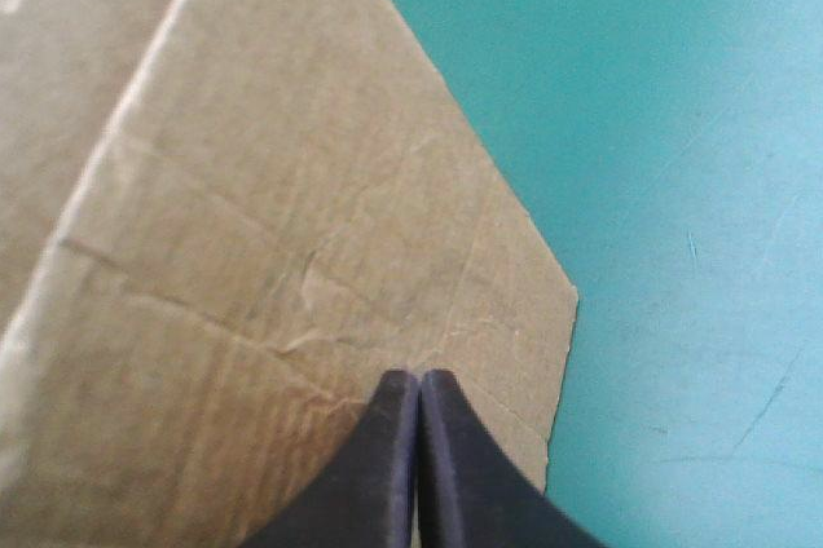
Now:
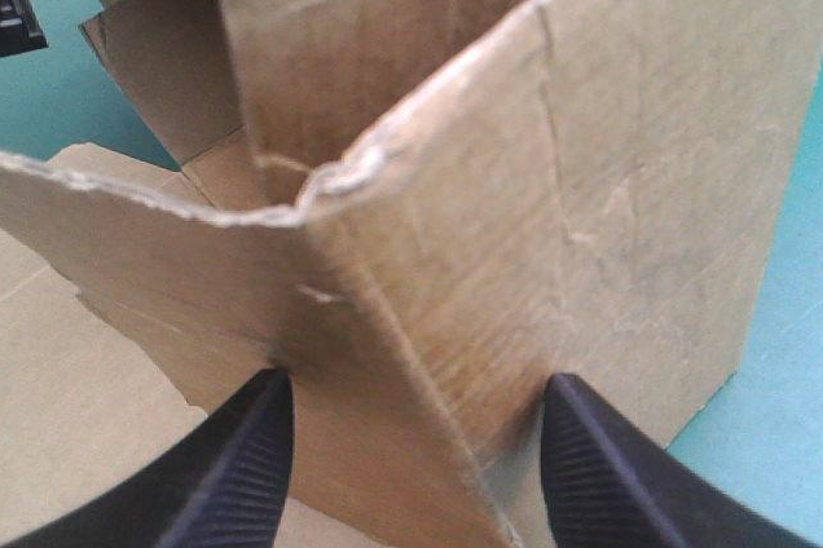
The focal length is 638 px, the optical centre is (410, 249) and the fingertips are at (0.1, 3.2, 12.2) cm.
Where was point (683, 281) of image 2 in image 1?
[453, 285]
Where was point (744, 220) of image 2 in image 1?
[472, 208]
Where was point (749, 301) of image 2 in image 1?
[540, 251]
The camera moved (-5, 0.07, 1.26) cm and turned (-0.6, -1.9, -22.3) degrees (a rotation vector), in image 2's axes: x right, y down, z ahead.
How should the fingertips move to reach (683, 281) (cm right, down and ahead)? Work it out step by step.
Match in image 1: (453, 285)
Lens distortion: small
Corrected for the turn = (453, 285) rotated by (0.6, 1.9, 22.3) degrees = (458, 296)
Parallax in x = 458 - 683 = -225 px
Pixels from centre = 458 - 410 = 48 px
Depth = (focal length * move right - pixels from centre * move ahead) / parallax = (638 * (-5) - 48 * 1.26) / (-225) = (-3190 - 60.48) / (-225) = -3250.48 / (-225) = 14.4 cm
Right of the camera = (x - centre x) * depth / focal length = (683 - 410) * 14.4 / 638 = 6.2 cm
Down from the camera = (y - centre y) * depth / focal length = (281 - 249) * 14.4 / 638 = 0.7 cm
From the fingertips = (right, down, depth) - fingertips = (6.2, 0.7, 14.4) - (0.1, 3.2, 12.2) = (6.1, -2.5, 2.2) cm
Between the fingers? no
